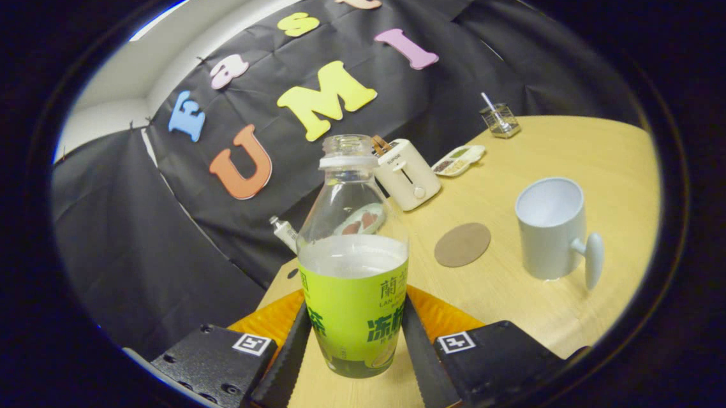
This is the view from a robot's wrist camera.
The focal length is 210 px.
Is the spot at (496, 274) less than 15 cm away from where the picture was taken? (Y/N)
N.
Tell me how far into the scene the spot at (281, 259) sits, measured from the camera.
About 89.6 cm.
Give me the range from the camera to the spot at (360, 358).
About 9.4 cm.
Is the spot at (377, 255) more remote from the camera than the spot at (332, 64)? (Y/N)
N.
